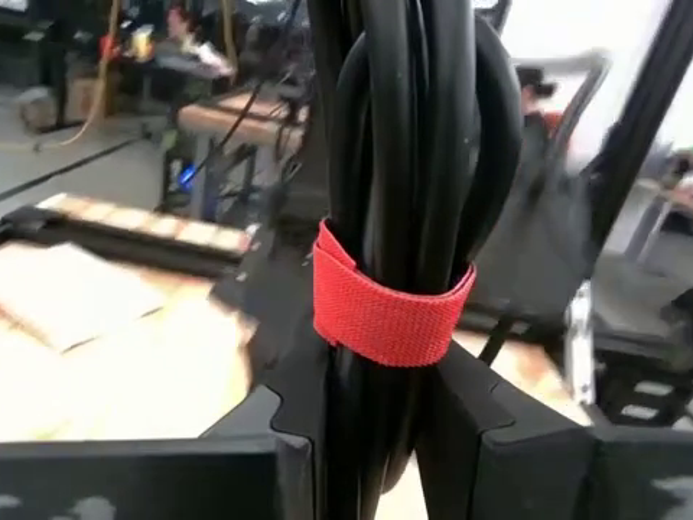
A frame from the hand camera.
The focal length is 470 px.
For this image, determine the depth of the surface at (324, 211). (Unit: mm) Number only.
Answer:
567
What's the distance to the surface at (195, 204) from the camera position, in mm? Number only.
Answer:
1967
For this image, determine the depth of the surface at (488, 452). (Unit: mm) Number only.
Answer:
64
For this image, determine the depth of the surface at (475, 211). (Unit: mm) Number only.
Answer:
76
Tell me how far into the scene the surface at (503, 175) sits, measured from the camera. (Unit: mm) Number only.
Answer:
74
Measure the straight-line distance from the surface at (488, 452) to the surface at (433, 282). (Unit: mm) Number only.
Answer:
25
